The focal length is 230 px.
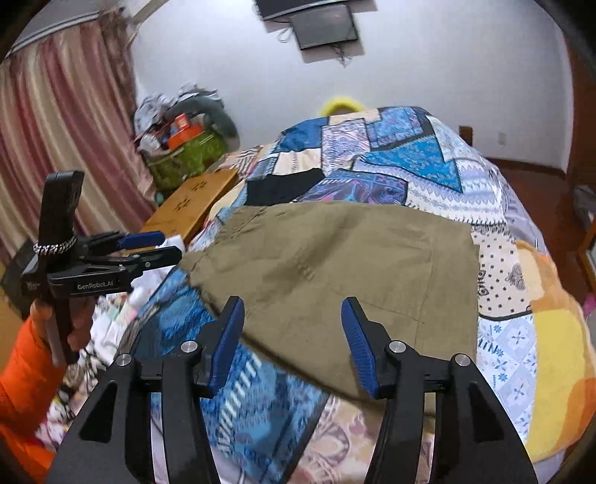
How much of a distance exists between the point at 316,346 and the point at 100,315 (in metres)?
0.847

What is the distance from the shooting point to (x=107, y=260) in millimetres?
153

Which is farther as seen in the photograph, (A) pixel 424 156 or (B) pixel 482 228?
(A) pixel 424 156

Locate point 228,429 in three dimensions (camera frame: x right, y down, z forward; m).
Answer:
(-0.052, 0.149, 0.139)

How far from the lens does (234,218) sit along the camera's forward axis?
360 mm

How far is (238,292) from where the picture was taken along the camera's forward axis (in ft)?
0.761

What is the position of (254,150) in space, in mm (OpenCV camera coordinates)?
(-198, -511, 1141)

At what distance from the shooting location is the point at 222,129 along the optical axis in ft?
5.366

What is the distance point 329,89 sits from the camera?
1302 millimetres

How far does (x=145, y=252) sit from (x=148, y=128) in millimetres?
2047

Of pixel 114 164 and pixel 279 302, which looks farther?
pixel 114 164

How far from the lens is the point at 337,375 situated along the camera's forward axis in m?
0.147

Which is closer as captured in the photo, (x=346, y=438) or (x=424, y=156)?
(x=346, y=438)

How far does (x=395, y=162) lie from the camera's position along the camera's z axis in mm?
468

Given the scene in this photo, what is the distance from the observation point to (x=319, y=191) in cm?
44.6

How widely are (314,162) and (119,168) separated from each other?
5.222ft

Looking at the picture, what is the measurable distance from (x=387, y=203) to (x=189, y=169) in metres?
1.583
